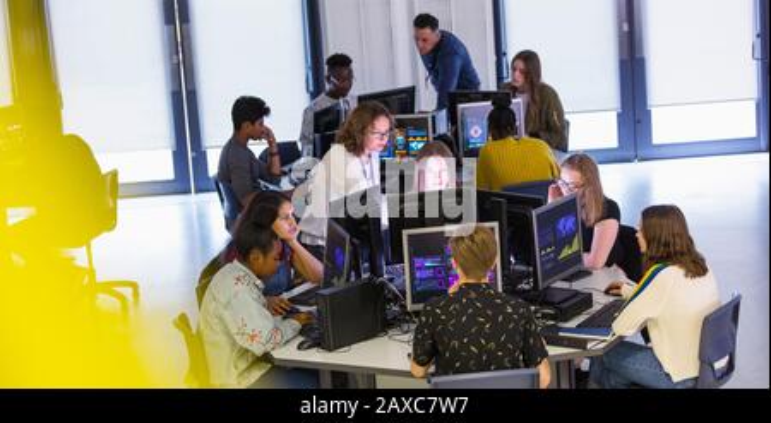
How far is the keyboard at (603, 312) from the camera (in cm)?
453.5
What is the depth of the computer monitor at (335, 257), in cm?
470.3
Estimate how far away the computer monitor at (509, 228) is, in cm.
483.6
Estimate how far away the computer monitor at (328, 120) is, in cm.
771.5
